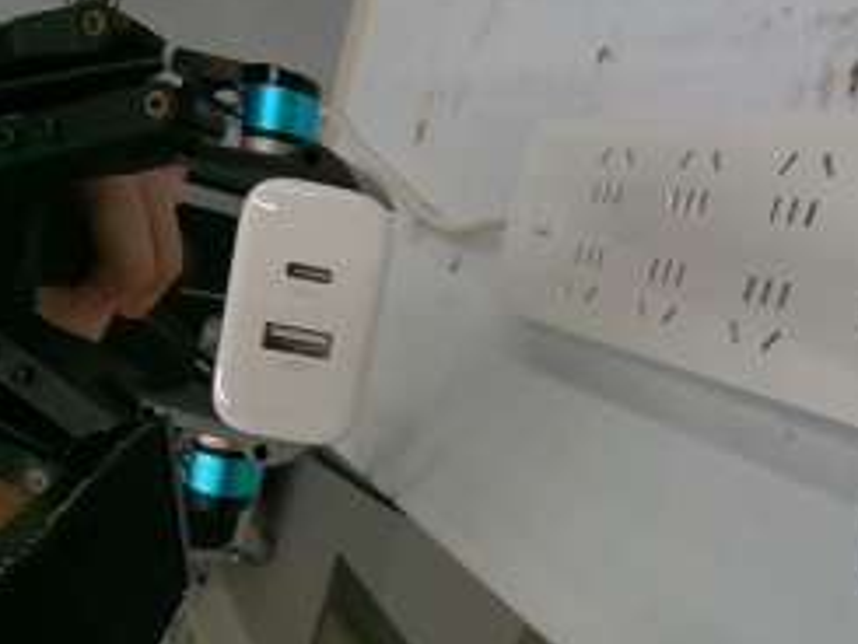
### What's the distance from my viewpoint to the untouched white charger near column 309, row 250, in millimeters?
135 mm

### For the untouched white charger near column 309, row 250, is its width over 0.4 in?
yes

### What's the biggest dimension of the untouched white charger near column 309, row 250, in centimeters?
4.6 cm

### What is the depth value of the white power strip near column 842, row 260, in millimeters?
215 mm

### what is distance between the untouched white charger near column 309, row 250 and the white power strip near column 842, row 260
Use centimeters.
15.8 cm

